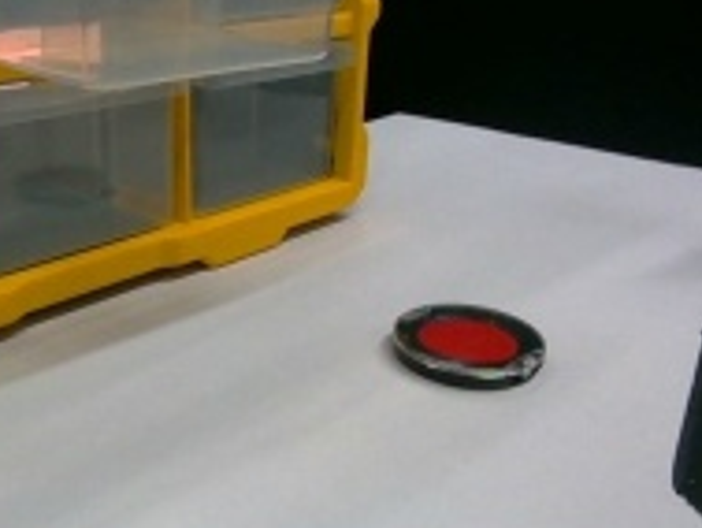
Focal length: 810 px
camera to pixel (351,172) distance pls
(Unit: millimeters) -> About 494 millimeters
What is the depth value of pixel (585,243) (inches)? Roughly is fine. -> About 19 inches
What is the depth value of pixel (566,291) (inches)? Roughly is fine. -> About 17 inches
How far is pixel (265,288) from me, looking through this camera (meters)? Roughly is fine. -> About 0.40 meters
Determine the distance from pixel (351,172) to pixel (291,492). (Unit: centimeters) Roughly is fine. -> About 27 centimeters
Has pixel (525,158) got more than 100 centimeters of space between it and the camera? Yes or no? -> No
